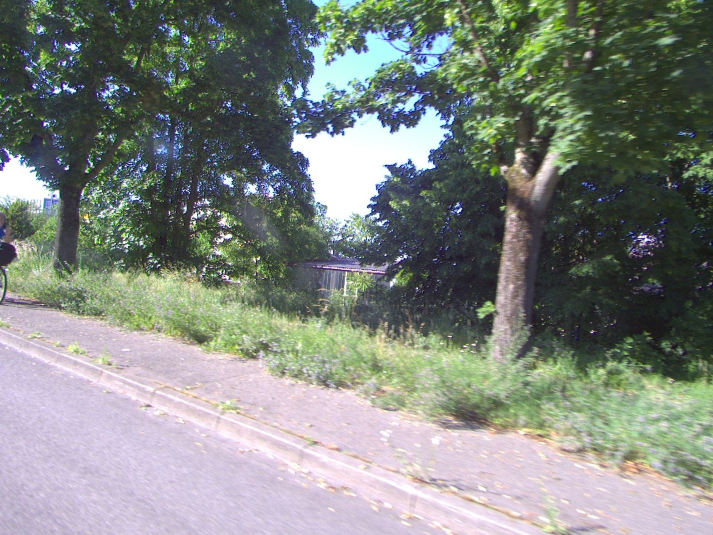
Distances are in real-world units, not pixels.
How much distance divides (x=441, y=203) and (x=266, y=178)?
6.01 meters

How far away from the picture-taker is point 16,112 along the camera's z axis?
10832 millimetres

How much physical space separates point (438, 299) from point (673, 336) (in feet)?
19.7

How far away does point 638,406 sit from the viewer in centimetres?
483

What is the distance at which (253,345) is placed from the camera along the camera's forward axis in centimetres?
641

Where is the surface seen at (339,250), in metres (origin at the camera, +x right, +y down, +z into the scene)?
(-1.77, -1.65, 47.38)

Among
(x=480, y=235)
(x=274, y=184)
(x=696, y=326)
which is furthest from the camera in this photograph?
(x=274, y=184)

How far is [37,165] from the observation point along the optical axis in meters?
11.5

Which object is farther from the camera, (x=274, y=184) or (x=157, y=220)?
(x=157, y=220)

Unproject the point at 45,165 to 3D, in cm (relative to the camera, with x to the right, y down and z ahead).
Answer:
(-789, -249, 1152)

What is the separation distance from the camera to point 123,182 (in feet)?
53.2

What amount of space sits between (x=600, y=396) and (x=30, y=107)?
38.1 feet

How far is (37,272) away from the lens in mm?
11952

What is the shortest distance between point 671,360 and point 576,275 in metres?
2.98

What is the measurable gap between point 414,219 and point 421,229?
0.84 metres

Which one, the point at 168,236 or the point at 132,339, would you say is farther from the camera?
the point at 168,236

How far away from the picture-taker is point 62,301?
8614mm

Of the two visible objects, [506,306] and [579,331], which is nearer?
[506,306]

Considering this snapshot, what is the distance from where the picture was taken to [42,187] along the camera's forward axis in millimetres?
11626

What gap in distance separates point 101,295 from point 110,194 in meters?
9.09

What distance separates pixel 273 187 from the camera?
18.8 meters

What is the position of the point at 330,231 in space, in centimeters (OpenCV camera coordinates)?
(-270, -367, 4751)

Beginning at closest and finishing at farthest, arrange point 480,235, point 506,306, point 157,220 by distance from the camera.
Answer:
1. point 506,306
2. point 480,235
3. point 157,220
